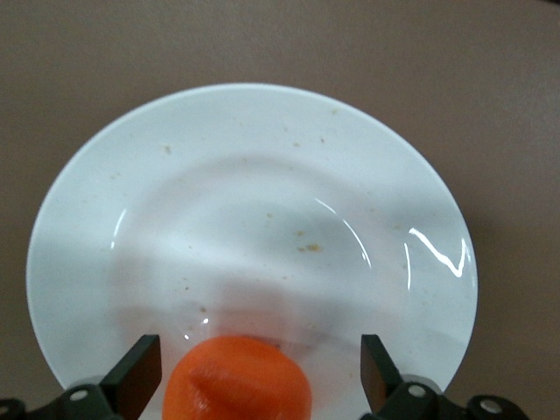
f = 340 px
What's the distance from my viewpoint to the plate located at (263, 192) (millimetres)? 188 mm
What's the z-distance of the orange located at (238, 379) from the camera (millimetres)? 170 mm
Depth-wise, which is further back, the spot at pixel (297, 325) or the spot at pixel (288, 33)? the spot at pixel (297, 325)
Where along the depth axis is the spot at pixel (232, 33), counting from the camera (millimetres)? 167 mm
Now determine: the spot at pixel (72, 178) or the spot at pixel (367, 297), which is farther from the camera? the spot at pixel (367, 297)
farther from camera: the spot at pixel (258, 323) than the spot at pixel (464, 120)? Answer yes or no. yes
